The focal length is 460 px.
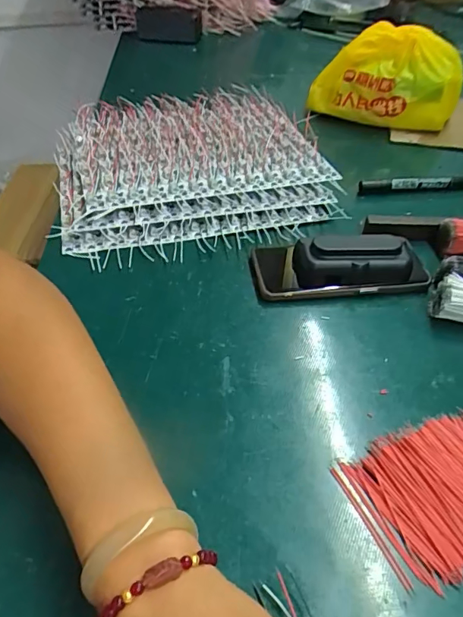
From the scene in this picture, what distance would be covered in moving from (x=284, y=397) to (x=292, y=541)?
107 millimetres

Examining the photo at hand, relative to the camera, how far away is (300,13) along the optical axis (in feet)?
3.311

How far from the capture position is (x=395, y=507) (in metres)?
0.290

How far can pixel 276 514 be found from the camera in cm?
28.6

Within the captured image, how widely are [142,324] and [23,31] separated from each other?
106.1 centimetres

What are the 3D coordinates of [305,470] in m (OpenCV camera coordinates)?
(0.051, 0.112, 0.313)

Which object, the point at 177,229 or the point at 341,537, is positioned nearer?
the point at 341,537

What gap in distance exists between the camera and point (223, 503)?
292mm

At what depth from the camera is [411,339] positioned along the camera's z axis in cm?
40.6

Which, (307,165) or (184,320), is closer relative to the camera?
(184,320)

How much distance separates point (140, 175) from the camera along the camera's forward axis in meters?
0.536

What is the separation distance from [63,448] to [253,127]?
20.55 inches

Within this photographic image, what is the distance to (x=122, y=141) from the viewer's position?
0.590 m

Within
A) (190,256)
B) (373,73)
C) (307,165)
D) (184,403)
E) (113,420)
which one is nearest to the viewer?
(113,420)

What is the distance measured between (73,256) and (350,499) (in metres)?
0.345

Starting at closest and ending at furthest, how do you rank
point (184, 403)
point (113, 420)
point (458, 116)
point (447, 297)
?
point (113, 420)
point (184, 403)
point (447, 297)
point (458, 116)

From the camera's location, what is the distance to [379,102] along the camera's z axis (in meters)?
0.654

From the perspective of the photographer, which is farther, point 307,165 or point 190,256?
point 307,165

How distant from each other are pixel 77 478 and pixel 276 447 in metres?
0.146

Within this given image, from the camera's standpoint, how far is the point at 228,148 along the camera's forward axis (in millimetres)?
584

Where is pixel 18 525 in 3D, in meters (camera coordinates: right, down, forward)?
(-0.131, 0.133, 0.273)

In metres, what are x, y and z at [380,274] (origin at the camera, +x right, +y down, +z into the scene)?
(0.138, -0.031, 0.434)

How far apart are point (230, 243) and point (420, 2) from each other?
82.7 centimetres
